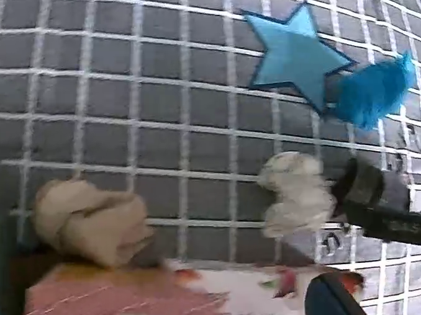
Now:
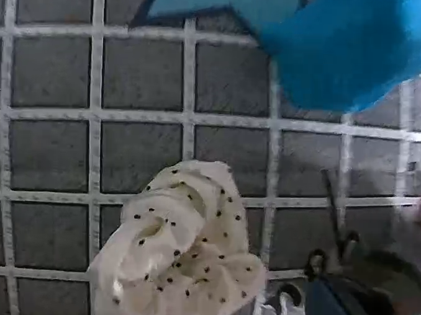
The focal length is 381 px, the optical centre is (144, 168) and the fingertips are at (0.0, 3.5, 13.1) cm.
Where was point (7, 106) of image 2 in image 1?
[187, 123]
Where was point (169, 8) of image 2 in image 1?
[264, 81]
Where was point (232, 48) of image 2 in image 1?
[294, 103]
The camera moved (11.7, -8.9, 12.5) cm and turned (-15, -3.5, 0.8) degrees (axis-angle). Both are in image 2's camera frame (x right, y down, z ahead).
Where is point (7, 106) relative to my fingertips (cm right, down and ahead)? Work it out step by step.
Same point in image 1: (187, 123)
Lens distortion: small
Without the rotation = (187, 123) rotated by (15, 3.5, -0.8) degrees = (213, 14)
Shift in x = 213 - 7 = 206 px
Pixels from centre = 213 - 144 = 69 px
Depth = (focal length · move right - pixels from centre · move ahead) / shift = (381 · 11.7 - 69 · 12.5) / 206 = (4457.7 - 862.5) / 206 = 3595.2 / 206 = 17.5 cm
Right of the camera ≈ -6.6 cm
Down from the camera ≈ -3.0 cm
From the fingertips = (right, down, depth) - fingertips = (-6.6, -3.0, 17.5) - (0.0, 3.5, 13.1) = (-6.6, -6.5, 4.4) cm
Between the fingers? no
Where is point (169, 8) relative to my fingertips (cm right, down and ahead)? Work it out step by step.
Same point in image 1: (264, 81)
Lens distortion: too large to triangulate
Depth ≈ 17.0 cm
Right of the camera ≈ 1.2 cm
Down from the camera ≈ -7.6 cm
From the fingertips = (right, down, depth) - fingertips = (1.2, -7.6, 17.0) - (0.0, 3.5, 13.1) = (1.2, -11.1, 3.9) cm
Between the fingers? no
